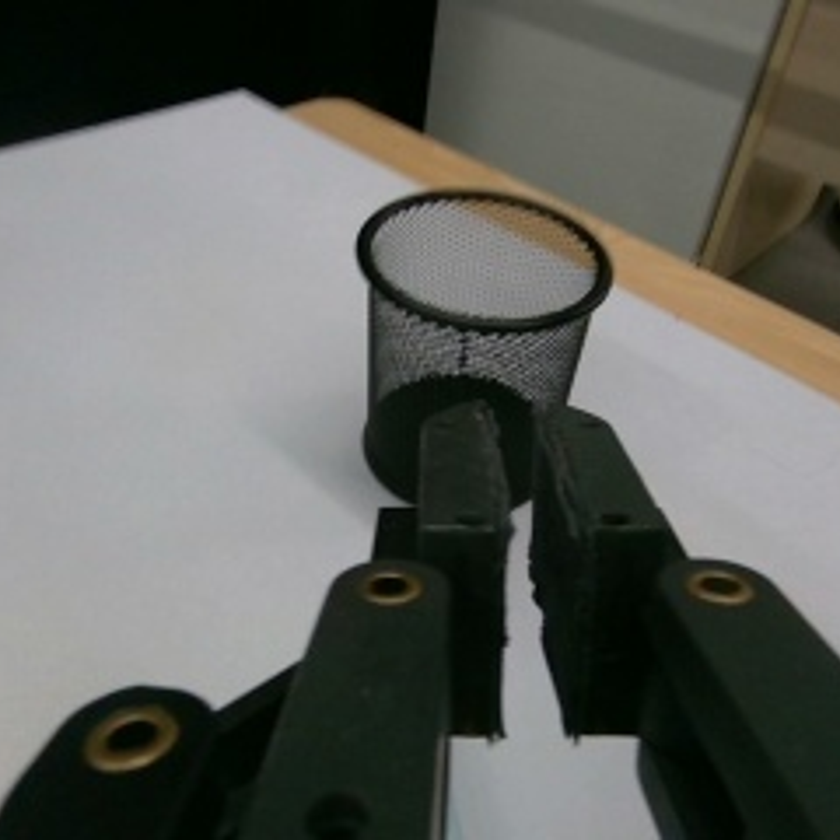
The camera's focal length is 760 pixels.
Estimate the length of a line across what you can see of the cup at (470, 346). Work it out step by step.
Physical size ≈ 7.6 cm
Endpoints: (369, 346), (582, 346)
Size in the image = 582 - 369 = 213 px
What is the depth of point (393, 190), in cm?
50.8
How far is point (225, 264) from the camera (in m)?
0.425
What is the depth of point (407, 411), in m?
0.278
